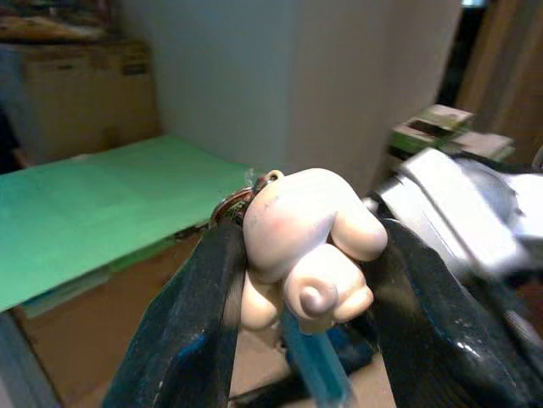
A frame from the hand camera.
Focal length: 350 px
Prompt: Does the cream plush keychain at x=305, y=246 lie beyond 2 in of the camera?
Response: yes

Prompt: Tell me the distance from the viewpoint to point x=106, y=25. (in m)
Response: Close to 0.957 m.

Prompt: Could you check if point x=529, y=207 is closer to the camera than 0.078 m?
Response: no

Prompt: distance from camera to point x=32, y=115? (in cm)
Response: Around 83.4 cm.

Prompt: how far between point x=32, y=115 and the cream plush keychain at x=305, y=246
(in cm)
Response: About 98.7 cm.

